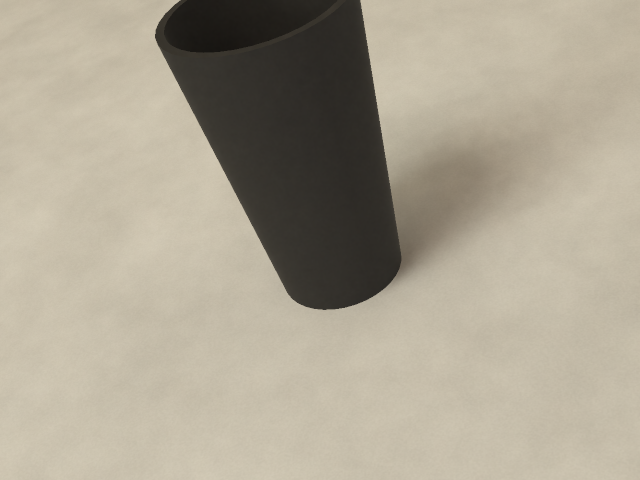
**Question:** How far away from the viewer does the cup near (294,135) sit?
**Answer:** 0.296 m

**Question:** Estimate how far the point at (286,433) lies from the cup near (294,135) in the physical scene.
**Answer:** 0.095 m

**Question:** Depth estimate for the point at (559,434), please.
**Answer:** 0.280 m

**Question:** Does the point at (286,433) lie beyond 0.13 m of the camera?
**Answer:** yes

